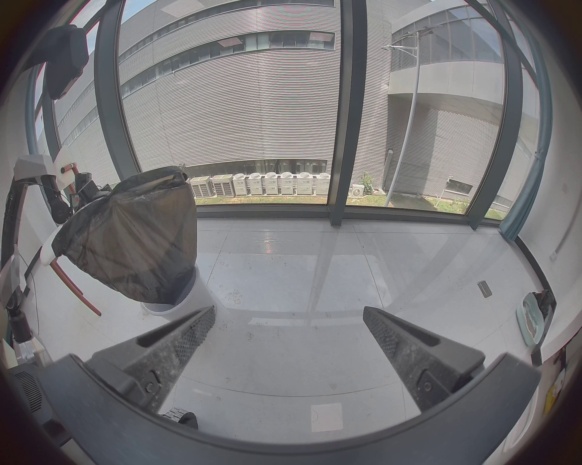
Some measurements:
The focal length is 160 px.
point (352, 133) depth from viewpoint (millimetres)	625
point (315, 167) depth from viewpoint (millimetres)	906
point (301, 106) depth from viewpoint (millimetres)	683
point (233, 238) depth from viewpoint (millimetres)	884
